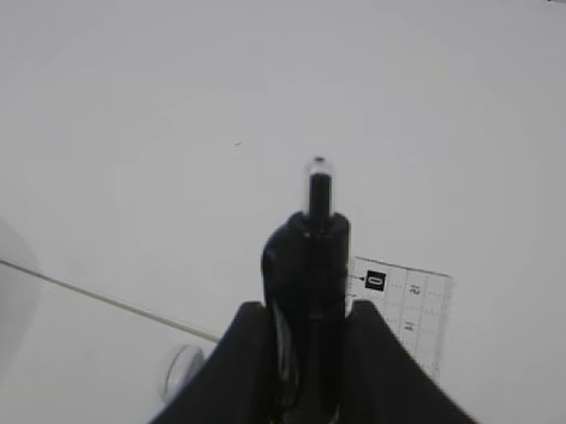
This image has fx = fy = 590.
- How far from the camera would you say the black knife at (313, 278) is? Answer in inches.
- 4.0 in
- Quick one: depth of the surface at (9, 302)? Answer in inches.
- 13.4 in
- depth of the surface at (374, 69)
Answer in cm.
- 53.9 cm
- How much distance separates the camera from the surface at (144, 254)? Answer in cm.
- 36.5 cm
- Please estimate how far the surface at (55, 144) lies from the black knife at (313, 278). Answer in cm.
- 40.5 cm
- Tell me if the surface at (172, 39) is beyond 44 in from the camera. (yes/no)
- no
